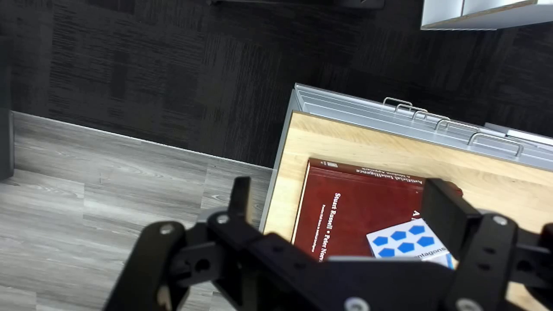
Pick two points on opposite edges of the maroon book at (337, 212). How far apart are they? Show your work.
True size ~ 16.1 cm
Edges: (299, 206), (399, 224)
Apparent size = sqrt((399 - 299)**2 + (224 - 206)**2) = 102 px
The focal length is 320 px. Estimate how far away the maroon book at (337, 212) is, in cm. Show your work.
Distance from the camera = focal length * true size / apparent size = 320 * 16.1 / 102 = 50.5 cm
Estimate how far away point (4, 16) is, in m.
1.264
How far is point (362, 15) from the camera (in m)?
1.248
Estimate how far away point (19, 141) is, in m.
1.434
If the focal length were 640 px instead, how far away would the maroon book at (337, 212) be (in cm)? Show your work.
Distance from the camera = focal length * true size / apparent size = 640 * 16.1 / 102 = 101.0 cm
